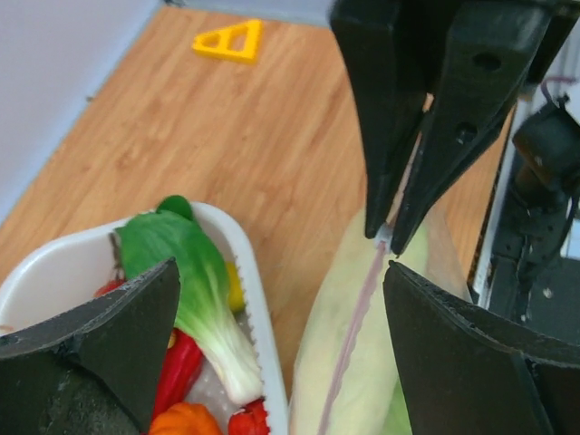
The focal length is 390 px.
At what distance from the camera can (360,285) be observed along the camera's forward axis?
0.22 meters

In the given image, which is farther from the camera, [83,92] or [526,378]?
[83,92]

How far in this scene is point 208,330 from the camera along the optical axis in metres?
0.40

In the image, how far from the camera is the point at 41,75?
66.0cm

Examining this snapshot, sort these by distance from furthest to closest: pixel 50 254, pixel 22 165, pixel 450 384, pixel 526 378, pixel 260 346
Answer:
pixel 22 165, pixel 50 254, pixel 260 346, pixel 450 384, pixel 526 378

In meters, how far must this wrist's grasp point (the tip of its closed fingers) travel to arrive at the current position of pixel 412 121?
0.09

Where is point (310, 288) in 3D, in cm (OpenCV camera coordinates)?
(2.6, 9.1, 50.3)

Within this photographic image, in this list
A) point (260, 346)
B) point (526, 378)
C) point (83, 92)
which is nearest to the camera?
point (526, 378)

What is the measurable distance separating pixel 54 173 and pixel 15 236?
122 millimetres

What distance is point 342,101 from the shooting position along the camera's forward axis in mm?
625

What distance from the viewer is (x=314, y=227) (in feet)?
1.77

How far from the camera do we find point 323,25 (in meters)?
0.72

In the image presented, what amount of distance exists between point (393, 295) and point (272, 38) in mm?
686

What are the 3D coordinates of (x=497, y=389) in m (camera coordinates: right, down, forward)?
(0.037, 0.031, 0.070)

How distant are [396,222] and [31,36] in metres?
0.71

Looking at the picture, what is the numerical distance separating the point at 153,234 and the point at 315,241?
0.23 m

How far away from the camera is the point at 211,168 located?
616 mm

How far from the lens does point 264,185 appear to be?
58.3 cm

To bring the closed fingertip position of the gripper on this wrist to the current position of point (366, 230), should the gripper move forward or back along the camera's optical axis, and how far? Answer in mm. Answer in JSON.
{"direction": "forward", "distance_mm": 48}

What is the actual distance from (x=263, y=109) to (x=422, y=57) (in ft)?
1.70

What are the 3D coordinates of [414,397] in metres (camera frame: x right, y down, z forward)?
(0.036, 0.052, 0.112)

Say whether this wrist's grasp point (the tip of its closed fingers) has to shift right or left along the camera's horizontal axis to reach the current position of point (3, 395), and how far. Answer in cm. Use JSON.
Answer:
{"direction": "left", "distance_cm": 3.7}

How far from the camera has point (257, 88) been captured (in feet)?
2.20

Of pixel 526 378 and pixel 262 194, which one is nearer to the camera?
pixel 526 378

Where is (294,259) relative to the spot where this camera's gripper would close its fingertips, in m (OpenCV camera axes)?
(0.008, 0.037, 0.374)

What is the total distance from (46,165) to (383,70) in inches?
28.50

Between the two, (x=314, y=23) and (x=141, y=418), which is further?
(x=314, y=23)
